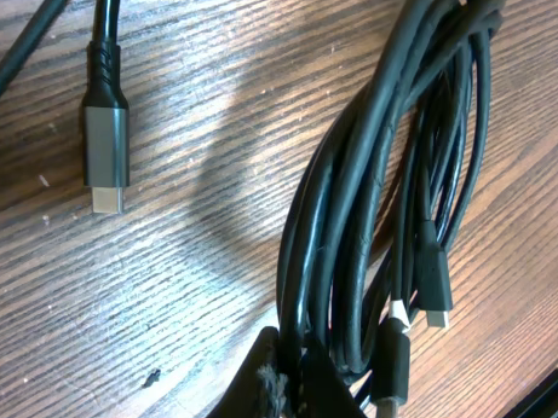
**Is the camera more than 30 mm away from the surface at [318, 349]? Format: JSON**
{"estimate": true}

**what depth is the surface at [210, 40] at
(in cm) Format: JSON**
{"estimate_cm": 11.2}

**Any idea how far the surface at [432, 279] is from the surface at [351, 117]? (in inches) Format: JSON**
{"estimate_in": 3.3}

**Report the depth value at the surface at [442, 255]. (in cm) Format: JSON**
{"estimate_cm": 14.6}

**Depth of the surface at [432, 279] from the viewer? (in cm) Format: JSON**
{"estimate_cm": 14.5}

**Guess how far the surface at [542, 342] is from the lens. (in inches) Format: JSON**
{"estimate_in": 10.6}

